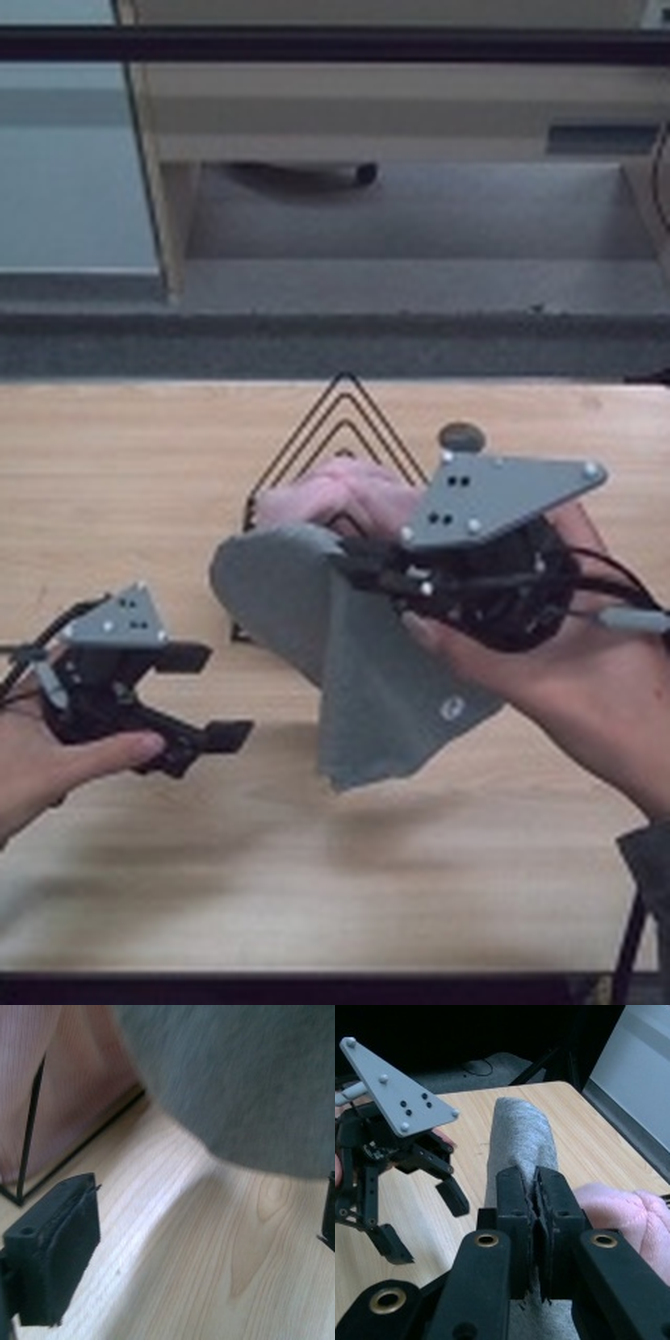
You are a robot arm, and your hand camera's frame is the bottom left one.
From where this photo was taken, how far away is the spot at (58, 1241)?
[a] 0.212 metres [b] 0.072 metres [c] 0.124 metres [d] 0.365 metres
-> [b] 0.072 metres
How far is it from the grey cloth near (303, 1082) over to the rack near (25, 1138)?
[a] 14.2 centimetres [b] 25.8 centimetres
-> [a] 14.2 centimetres
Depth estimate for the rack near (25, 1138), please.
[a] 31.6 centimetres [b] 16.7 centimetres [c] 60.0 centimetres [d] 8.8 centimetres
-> [b] 16.7 centimetres
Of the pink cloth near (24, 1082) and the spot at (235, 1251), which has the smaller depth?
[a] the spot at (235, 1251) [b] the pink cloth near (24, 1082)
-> [b] the pink cloth near (24, 1082)
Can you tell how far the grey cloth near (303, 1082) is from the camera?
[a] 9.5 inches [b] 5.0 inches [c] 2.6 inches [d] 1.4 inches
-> [b] 5.0 inches
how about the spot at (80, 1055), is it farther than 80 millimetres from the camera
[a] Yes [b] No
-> [a] Yes
